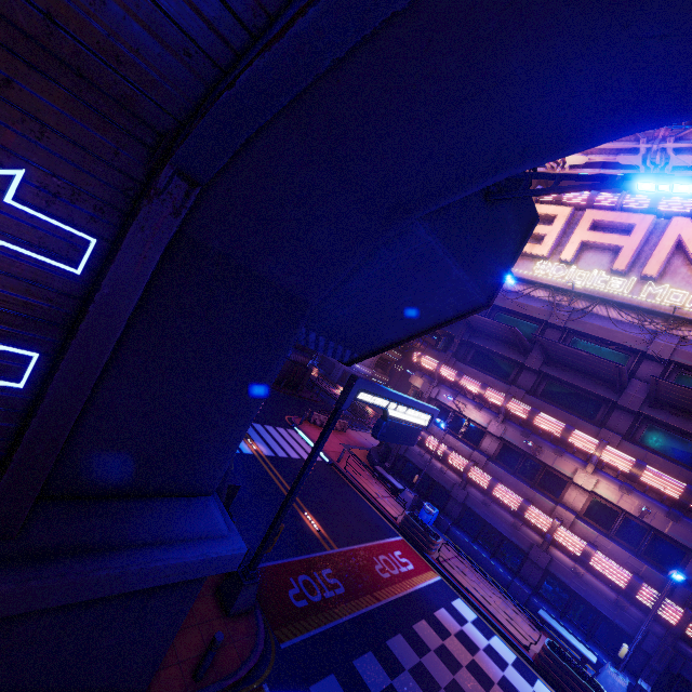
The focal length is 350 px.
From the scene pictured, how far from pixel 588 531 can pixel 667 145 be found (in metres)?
19.5

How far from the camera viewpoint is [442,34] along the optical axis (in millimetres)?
3016

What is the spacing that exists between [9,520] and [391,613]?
43.1ft

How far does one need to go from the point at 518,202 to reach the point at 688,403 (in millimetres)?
14518

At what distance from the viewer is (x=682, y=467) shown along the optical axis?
16109 mm

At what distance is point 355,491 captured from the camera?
21250 mm

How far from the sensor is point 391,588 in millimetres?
14219

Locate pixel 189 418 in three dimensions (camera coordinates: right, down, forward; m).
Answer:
(-2.39, 1.12, 5.29)

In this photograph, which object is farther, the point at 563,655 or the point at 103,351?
the point at 563,655

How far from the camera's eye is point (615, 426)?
18.3 meters

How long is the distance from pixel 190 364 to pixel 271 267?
6.00ft

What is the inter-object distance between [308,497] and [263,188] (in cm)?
1657

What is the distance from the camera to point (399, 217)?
16.7 ft

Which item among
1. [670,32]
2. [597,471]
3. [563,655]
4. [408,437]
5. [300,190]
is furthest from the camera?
[597,471]

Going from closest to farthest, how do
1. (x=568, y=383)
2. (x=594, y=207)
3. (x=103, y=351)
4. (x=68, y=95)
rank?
(x=68, y=95), (x=103, y=351), (x=568, y=383), (x=594, y=207)

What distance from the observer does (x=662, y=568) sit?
15.8 metres

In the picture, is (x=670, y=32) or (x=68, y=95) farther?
(x=68, y=95)

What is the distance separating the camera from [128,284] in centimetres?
386

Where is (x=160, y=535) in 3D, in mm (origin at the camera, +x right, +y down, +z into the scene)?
(-2849, 2916, 5316)

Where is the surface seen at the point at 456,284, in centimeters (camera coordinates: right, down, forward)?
(267, -147, 834)

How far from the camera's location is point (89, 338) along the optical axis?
3.82 metres

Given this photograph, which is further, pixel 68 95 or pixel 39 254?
pixel 39 254

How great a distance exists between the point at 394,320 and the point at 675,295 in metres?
17.0
